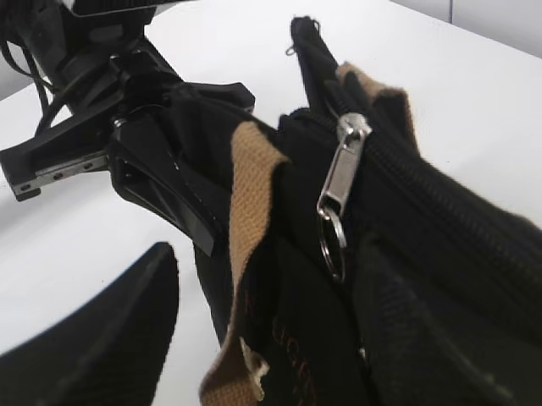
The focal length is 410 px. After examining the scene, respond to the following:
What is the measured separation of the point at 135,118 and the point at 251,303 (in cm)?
10.9

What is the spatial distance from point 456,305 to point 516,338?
0.013m

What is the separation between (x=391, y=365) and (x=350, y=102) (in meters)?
0.068

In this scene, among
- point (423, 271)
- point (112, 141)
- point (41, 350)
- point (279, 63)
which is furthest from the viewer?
point (279, 63)

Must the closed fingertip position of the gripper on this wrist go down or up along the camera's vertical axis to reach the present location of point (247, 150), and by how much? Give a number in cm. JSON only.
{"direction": "up", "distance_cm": 3.8}

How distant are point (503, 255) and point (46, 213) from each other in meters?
0.454

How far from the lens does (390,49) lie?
455 millimetres

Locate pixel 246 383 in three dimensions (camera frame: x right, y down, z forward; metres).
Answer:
(-0.012, 0.093, 0.199)

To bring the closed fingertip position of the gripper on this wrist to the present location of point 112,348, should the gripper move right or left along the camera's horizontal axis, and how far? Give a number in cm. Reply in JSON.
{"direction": "left", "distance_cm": 2.7}

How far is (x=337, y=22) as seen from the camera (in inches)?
20.48

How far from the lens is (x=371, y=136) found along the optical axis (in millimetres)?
107

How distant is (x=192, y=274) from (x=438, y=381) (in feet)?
0.930

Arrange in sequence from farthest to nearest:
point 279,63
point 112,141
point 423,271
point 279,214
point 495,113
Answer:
1. point 279,63
2. point 495,113
3. point 112,141
4. point 279,214
5. point 423,271

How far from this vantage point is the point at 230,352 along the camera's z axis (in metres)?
0.193

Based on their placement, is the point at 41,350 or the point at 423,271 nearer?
the point at 41,350

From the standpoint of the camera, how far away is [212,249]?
0.616ft

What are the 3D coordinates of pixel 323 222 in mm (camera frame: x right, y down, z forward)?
(14, 10, 116)

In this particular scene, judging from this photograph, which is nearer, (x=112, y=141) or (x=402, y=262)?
(x=402, y=262)

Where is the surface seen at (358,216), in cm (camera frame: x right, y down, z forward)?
(2.3, 0.8, 11.1)

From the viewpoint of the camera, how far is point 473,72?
0.397 meters

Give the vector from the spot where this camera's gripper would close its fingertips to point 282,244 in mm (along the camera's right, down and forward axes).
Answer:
(4, -6, 21)

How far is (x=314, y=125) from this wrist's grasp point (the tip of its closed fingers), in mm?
46

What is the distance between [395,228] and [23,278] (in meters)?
0.393

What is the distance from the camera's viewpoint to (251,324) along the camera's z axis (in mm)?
180

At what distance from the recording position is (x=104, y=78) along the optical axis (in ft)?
0.699

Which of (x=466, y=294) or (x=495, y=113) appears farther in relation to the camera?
(x=495, y=113)

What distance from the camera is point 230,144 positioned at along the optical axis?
0.506ft
